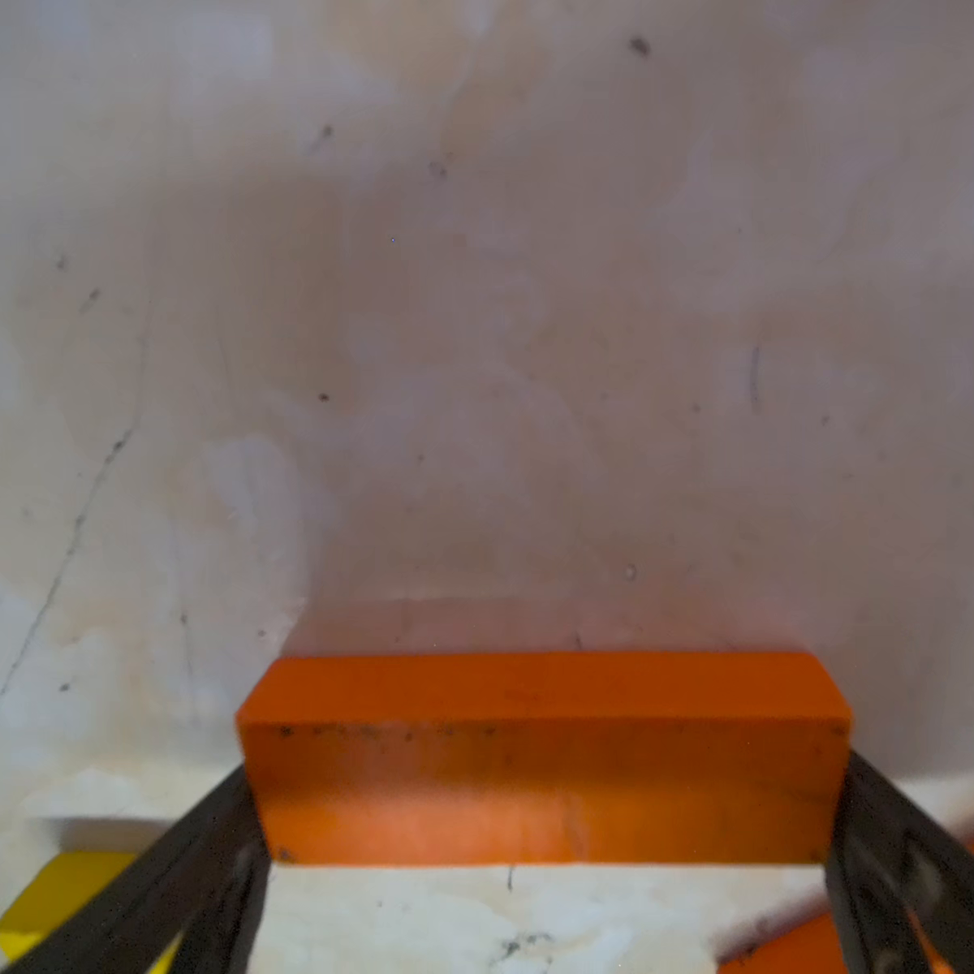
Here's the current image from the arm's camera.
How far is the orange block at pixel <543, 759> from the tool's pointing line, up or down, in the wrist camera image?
It's 20 millimetres up.
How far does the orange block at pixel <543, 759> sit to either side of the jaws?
Around 1 millimetre right.
